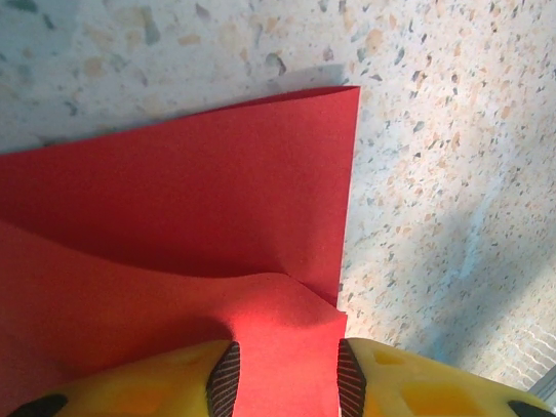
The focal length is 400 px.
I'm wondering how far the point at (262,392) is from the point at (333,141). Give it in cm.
Around 6.7 centimeters, point to point.
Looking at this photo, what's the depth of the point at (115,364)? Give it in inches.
2.9 inches, roughly.
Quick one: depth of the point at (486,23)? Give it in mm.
96 millimeters or so.
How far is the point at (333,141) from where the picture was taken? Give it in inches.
Estimated at 3.1 inches.
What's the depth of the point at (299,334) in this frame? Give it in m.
Looks like 0.100 meters.
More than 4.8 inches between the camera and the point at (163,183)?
Nope
